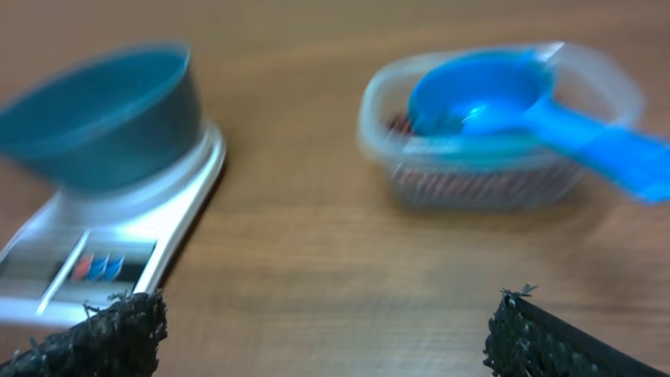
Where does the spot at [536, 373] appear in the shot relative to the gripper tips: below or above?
below
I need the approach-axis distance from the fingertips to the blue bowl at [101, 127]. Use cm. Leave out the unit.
14.8
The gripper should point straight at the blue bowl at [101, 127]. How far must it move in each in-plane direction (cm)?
left: 15.5; up: 1.4
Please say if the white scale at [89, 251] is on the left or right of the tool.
left
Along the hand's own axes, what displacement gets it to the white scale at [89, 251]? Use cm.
left: 18.8; down: 8.2; forward: 14.2
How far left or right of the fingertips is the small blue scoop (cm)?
right: 11.7
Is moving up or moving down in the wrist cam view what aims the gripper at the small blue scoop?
up
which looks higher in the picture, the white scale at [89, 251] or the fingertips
the white scale at [89, 251]
